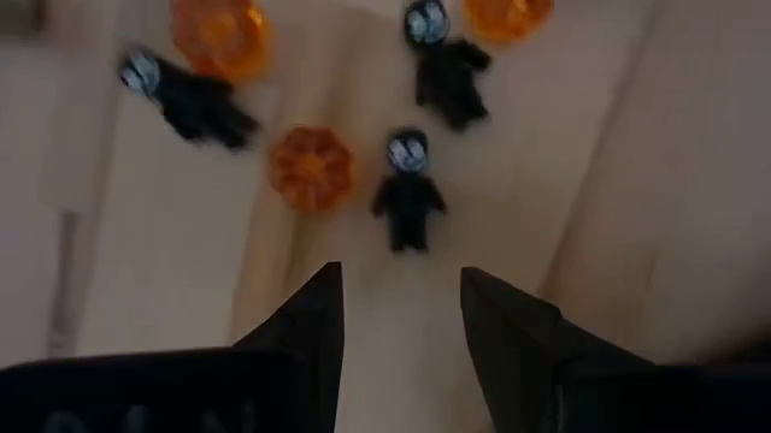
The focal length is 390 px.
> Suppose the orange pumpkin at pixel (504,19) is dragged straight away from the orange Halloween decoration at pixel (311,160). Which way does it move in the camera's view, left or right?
right
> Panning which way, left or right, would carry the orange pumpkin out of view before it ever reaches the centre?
left
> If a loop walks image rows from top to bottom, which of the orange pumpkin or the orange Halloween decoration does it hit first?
the orange pumpkin
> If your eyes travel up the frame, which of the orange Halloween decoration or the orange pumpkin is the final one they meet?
the orange pumpkin
